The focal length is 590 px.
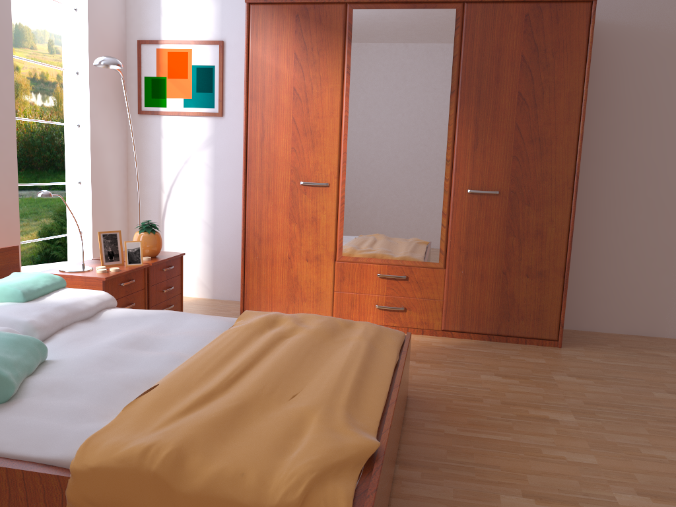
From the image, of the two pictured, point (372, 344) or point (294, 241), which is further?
point (294, 241)

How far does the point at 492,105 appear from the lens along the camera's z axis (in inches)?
133

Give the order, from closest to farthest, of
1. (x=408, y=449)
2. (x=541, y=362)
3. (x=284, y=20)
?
(x=408, y=449) → (x=541, y=362) → (x=284, y=20)

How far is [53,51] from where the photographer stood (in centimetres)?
548

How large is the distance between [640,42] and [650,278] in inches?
58.3

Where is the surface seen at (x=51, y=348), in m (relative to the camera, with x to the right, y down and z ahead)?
(-1.05, 0.35, 2.15)

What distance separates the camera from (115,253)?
321 centimetres

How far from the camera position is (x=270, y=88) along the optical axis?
3606mm

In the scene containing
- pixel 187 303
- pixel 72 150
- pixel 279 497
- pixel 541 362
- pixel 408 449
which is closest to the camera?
pixel 279 497

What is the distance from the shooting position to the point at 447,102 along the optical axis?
3422 mm

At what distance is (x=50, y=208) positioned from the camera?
5635 millimetres

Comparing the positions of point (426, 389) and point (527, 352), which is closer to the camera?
point (426, 389)

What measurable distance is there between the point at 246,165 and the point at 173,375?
209cm

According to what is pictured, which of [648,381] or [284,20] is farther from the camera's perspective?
[284,20]

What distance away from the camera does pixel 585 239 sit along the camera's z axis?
3.83 meters

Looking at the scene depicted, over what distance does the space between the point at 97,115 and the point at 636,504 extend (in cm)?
371

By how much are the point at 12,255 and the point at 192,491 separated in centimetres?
210

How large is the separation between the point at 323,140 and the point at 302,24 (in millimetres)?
699

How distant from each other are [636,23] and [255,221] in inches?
105

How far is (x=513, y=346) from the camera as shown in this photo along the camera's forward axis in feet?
11.4

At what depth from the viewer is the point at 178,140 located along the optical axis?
4243mm

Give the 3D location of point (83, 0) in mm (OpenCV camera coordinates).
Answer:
(-1627, -1619, 3743)

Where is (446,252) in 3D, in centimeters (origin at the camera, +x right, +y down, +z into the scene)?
(66, -1, 356)
